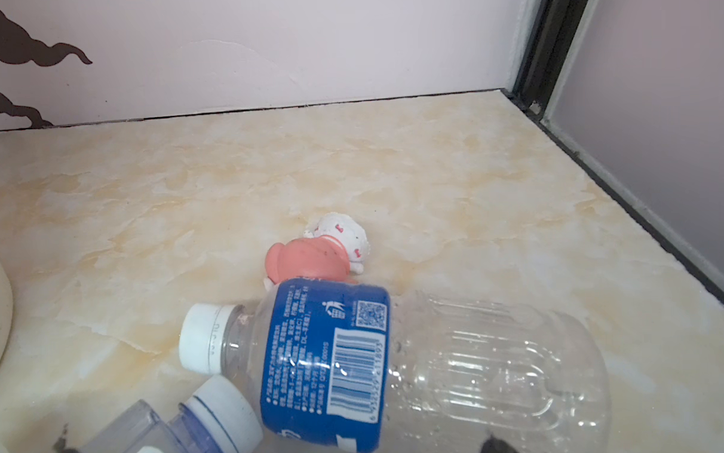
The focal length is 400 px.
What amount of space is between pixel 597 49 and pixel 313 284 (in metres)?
0.42

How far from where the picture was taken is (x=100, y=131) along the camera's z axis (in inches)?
14.88

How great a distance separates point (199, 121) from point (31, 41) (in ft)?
0.63

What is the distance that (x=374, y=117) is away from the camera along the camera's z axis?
413 millimetres

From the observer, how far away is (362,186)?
330 mm

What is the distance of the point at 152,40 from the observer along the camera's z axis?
0.40 metres

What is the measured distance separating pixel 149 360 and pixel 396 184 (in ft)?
0.72

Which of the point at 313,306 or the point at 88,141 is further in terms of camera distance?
the point at 88,141

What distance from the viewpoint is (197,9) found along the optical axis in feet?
1.31

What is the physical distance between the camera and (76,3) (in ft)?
1.20

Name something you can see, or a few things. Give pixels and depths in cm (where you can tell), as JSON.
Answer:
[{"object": "blue-labelled bottle", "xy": [395, 368]}, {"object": "small pink toy", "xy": [313, 254], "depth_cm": 22.7}]

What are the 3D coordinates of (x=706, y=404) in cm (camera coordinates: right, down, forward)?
(15.9, 8.0, 22.4)

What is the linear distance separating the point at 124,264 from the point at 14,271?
78 mm

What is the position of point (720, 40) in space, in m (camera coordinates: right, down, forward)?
(0.258, -0.127, 0.360)

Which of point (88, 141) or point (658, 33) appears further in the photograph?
point (658, 33)

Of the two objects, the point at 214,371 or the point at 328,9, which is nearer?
the point at 214,371

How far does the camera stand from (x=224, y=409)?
0.14 metres

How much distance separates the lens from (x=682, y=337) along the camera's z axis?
250mm
